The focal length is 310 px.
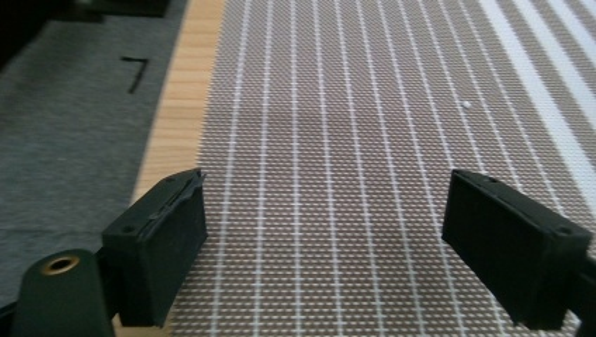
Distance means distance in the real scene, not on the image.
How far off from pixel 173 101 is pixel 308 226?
0.264ft

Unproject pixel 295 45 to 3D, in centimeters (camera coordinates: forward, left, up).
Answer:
(15.4, 0.1, 6.2)

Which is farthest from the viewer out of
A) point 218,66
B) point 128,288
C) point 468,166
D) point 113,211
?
point 113,211

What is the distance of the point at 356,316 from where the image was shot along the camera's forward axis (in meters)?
0.094

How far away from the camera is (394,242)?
0.107 metres

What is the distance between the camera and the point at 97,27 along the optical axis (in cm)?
120.1

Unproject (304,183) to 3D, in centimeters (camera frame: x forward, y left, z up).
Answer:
(11.6, -0.2, -0.5)

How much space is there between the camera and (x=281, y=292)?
0.097 meters

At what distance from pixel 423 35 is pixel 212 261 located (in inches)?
6.07

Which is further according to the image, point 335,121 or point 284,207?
point 335,121

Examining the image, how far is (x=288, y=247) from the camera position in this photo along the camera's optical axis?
0.104 m

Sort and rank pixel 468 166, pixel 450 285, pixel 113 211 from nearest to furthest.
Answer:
pixel 450 285, pixel 468 166, pixel 113 211

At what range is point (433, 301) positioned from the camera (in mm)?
98

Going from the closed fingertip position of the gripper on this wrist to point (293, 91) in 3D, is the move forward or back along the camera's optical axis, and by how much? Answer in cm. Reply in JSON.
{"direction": "forward", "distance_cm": 2.5}

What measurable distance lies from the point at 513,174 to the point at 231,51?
0.137 m

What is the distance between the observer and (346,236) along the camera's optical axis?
0.107 metres

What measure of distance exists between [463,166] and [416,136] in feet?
0.071

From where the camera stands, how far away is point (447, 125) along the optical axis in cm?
13.3

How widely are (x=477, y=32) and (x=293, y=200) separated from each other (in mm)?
144

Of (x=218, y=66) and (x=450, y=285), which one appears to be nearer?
(x=450, y=285)

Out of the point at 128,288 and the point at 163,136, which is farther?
the point at 163,136

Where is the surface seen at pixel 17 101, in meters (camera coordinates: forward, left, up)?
(0.996, 0.923, 0.221)

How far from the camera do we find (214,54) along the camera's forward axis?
148mm

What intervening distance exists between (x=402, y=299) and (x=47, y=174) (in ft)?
3.554

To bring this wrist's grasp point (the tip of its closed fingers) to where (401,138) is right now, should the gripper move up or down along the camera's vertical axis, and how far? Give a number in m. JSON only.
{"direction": "up", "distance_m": 0.020}

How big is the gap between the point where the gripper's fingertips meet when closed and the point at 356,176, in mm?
15

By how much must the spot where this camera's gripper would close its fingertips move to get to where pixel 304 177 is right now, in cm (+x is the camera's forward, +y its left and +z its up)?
(0.4, 0.7, 0.4)
